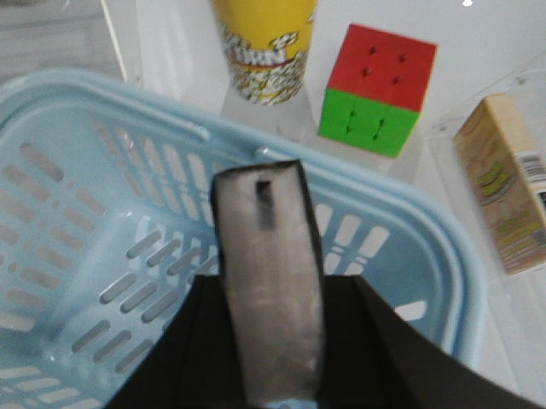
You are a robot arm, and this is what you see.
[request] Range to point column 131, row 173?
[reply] Roughly 14.2 inches from the viewpoint.
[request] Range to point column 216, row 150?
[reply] Roughly 10.7 inches from the viewpoint.
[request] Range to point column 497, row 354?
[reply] Roughly 15.0 inches from the viewpoint.
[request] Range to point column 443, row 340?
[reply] Roughly 8.4 inches from the viewpoint.
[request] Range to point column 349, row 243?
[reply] Roughly 11.9 inches from the viewpoint.
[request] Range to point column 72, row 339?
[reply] Roughly 14.8 inches from the viewpoint.
